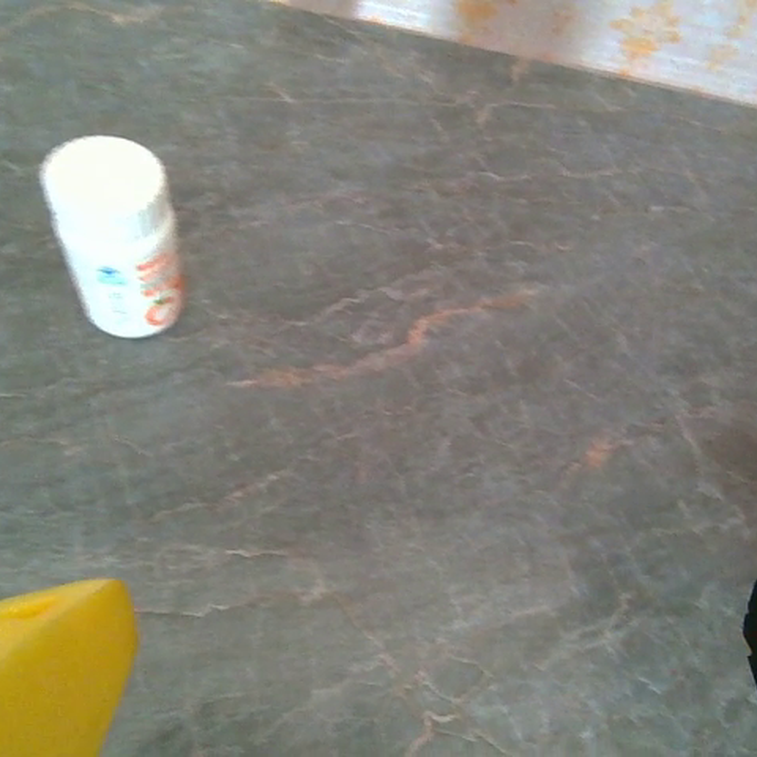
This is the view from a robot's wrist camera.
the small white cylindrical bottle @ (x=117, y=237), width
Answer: 4 centimetres
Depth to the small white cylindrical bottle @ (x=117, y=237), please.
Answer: 23 centimetres
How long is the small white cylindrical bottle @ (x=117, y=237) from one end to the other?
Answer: 9 centimetres
